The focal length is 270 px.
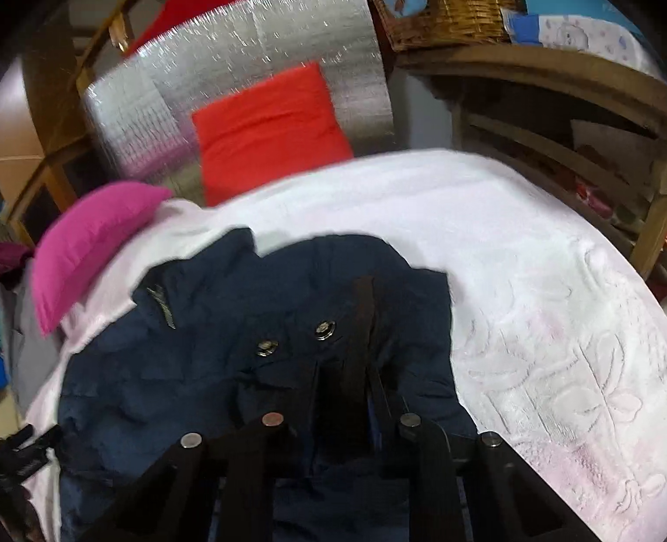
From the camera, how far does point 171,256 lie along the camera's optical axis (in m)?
0.46

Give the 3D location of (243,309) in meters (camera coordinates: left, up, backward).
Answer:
(0.084, -0.035, -0.239)

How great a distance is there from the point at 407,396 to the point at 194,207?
0.61 metres

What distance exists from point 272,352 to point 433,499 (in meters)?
0.14

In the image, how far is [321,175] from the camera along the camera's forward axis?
0.52 m

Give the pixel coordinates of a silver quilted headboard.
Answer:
(245, 63)

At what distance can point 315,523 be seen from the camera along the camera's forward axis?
9.4cm

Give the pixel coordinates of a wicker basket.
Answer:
(442, 16)

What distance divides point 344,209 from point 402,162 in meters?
0.22

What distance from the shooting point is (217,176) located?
61.7 centimetres

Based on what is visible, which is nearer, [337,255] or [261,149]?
[337,255]

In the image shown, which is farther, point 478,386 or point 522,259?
point 522,259

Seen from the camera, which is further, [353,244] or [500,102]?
[500,102]

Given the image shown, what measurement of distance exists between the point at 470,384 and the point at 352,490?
0.396 ft

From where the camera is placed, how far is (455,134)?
809mm

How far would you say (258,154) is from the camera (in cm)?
60.6

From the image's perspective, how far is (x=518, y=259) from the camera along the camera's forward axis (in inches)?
9.46

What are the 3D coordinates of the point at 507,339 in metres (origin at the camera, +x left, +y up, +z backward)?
(-0.145, -0.053, -0.184)

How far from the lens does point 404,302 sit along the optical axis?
0.588 ft
